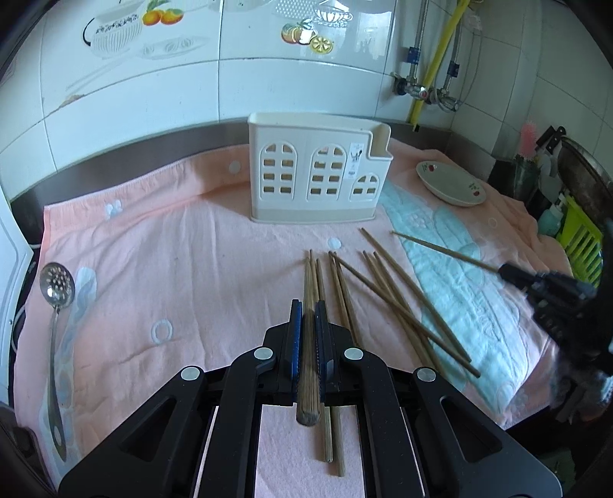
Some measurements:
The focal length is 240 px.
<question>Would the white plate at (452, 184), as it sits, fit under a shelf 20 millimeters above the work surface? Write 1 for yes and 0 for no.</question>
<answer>0</answer>
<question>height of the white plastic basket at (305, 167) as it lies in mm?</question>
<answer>Approx. 140 millimeters.</answer>
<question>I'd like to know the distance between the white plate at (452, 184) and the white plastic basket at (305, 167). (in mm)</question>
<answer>Approx. 421 millimeters.</answer>
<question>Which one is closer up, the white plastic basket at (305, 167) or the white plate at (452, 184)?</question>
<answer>The white plastic basket.</answer>
